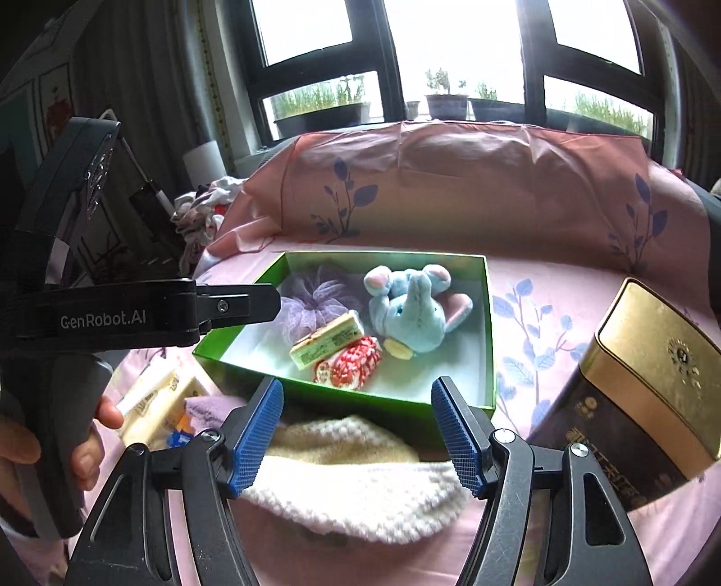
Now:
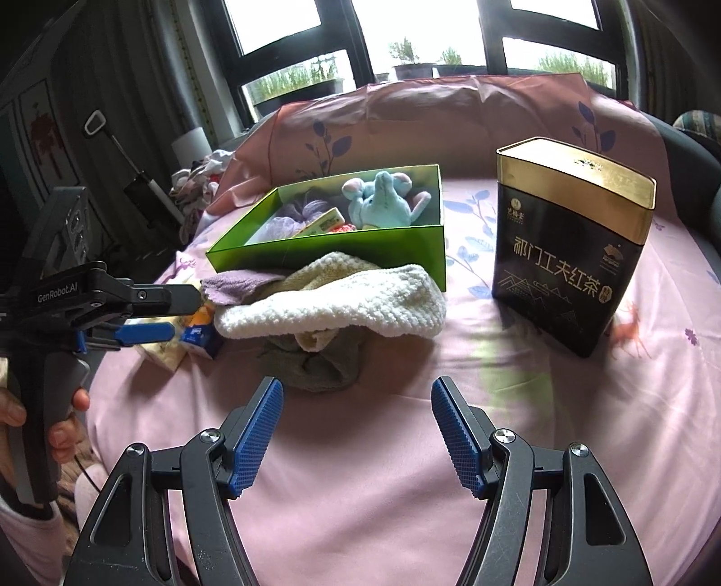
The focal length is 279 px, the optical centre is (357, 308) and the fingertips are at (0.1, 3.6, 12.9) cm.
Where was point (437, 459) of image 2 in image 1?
out of view
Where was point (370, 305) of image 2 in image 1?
[391, 525]
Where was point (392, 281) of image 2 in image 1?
[420, 487]
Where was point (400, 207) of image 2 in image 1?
[436, 324]
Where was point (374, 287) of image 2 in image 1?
[397, 497]
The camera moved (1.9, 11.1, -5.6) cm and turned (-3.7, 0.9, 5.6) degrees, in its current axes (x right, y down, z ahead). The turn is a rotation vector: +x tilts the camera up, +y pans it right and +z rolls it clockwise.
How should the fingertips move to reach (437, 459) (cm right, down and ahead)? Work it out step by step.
In image 1: out of view, so can't triangulate
Estimated depth ≈ 16.3 cm
Right of the camera ≈ 5.4 cm
Down from the camera ≈ 10.2 cm
From the fingertips = (right, down, depth) − fingertips = (5.4, 10.2, 16.3) − (0.1, 3.6, 12.9) = (5.3, 6.6, 3.4) cm
Between the fingers? no
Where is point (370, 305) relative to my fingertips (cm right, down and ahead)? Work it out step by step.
In image 1: (391, 525)
Lens distortion: too large to triangulate
Estimated depth ≈ 18.2 cm
Right of the camera = (x − centre x) × depth ÷ focal length = (370 − 357) × 18.2 ÷ 279 = 0.8 cm
Down from the camera = (y − centre y) × depth ÷ focal length = (305 − 308) × 18.2 ÷ 279 = -0.2 cm
From the fingertips = (right, down, depth) − fingertips = (0.8, -0.2, 18.2) − (0.1, 3.6, 12.9) = (0.7, -3.8, 5.3) cm
Between the fingers? no
